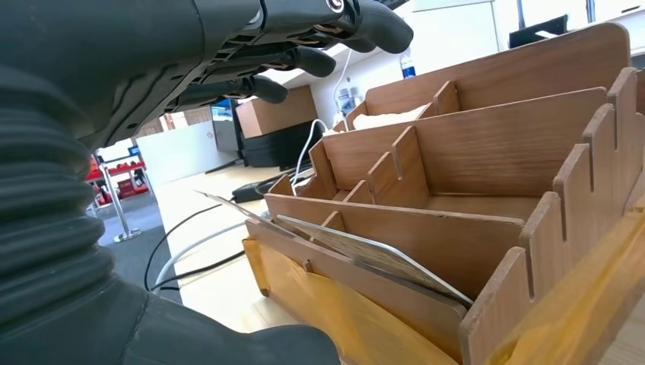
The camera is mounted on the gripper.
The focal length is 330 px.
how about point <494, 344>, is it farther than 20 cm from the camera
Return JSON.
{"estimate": false}
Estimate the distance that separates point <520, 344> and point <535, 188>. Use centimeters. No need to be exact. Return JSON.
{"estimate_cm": 9}
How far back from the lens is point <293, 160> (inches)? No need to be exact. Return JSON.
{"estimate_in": 39}
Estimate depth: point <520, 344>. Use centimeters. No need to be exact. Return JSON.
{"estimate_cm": 10}
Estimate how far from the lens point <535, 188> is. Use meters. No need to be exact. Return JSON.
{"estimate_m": 0.16}
